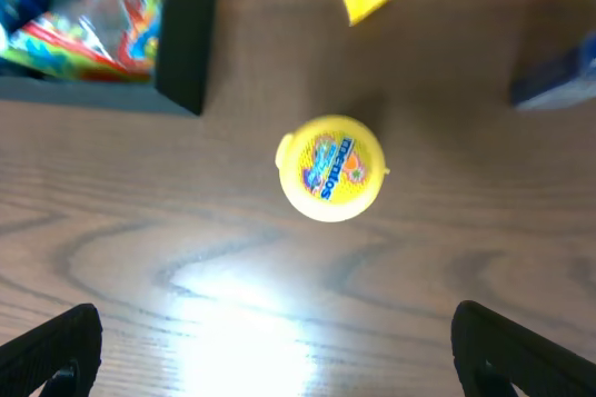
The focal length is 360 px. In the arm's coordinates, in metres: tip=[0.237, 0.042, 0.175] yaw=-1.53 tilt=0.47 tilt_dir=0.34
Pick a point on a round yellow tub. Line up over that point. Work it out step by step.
Round yellow tub: pixel (331, 170)
Going straight down, the gripper lands at: (307, 248)
Offset right in the picture ≈ 0.017 m
Offset up in the picture ≈ 0.051 m
Picture right, in the arm's axes = (cos(yaw), sin(yaw)) = (cos(-1.53), sin(-1.53)) = (0.041, -0.999)
Picture up, in the arm's axes = (-sin(yaw), cos(yaw)) = (0.999, 0.041)
Move = offset right × picture right + offset up × picture up = 0.017 × (0.041, -0.999) + 0.051 × (0.999, 0.041) = (0.052, -0.015) m
New position = tip + move = (0.237, 0.042) + (0.052, -0.015) = (0.289, 0.027) m
Distance to move = √(0.052² + (-0.015)²) = 0.054 m
Lined up before moving (within 0.02 m)? 0.054 ≥ 0.02, so no
